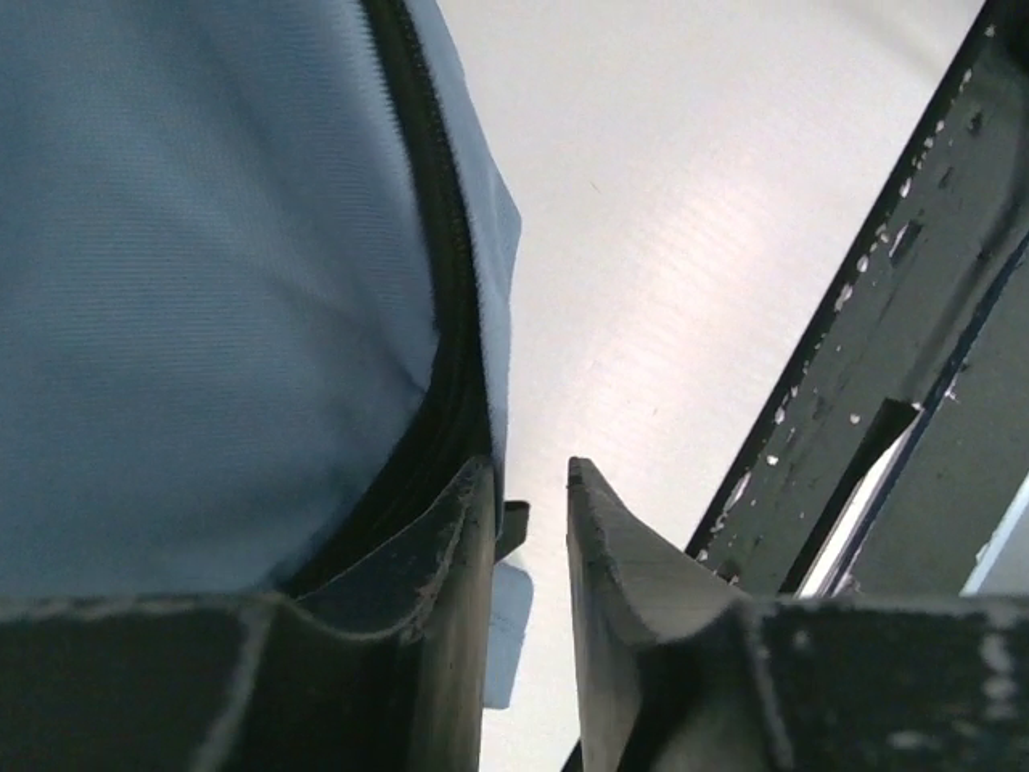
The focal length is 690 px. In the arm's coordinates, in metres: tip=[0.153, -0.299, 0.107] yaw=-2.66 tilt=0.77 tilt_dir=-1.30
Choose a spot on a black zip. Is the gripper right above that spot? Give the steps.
Black zip: at (446, 438)
Spot straight below the gripper: (475, 403)
Offset right in the image: about -0.013 m
Offset up in the image: about -0.003 m
Image right, in the arm's axes = (cos(yaw), sin(yaw)) = (cos(-2.66), sin(-2.66)) = (-0.886, -0.463)
Image up, in the arm's axes = (-sin(yaw), cos(yaw)) = (0.463, -0.886)
Move = offset right * image right + offset up * image up = -0.013 * (-0.886, -0.463) + (-0.003) * (0.463, -0.886) = (0.010, 0.009) m
Goal = tip + move = (0.153, -0.299) + (0.010, 0.009) = (0.163, -0.290) m
Distance to move = sqrt(0.010^2 + 0.009^2) = 0.013 m
Lined up (within 0.02 m)? 0.013 < 0.02, so yes
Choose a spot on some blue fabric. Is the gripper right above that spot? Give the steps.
Blue fabric: at (143, 306)
Spot straight below the gripper: (475, 403)
Offset right in the image: about -0.096 m
Offset up in the image: about 0.036 m
Image right, in the arm's axes = (cos(yaw), sin(yaw)) = (cos(-2.66), sin(-2.66)) = (-0.886, -0.463)
Image up, in the arm's axes = (-sin(yaw), cos(yaw)) = (0.463, -0.886)
Move = offset right * image right + offset up * image up = -0.096 * (-0.886, -0.463) + 0.036 * (0.463, -0.886) = (0.102, 0.013) m
Goal = tip + move = (0.153, -0.299) + (0.102, 0.013) = (0.255, -0.286) m
Distance to move = sqrt(0.102^2 + 0.013^2) = 0.103 m
Lined up (within 0.02 m)? 0.103 >= 0.02, so no
